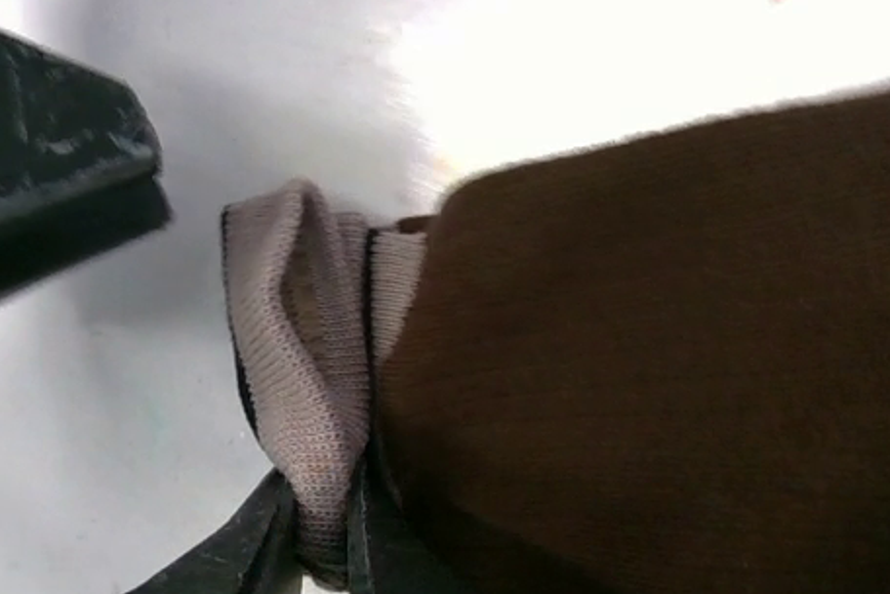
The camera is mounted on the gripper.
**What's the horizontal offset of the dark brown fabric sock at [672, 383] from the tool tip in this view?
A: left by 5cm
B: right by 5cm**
B

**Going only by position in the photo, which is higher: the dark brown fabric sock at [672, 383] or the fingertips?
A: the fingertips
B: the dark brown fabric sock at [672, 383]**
B

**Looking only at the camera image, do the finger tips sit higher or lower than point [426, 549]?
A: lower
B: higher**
B

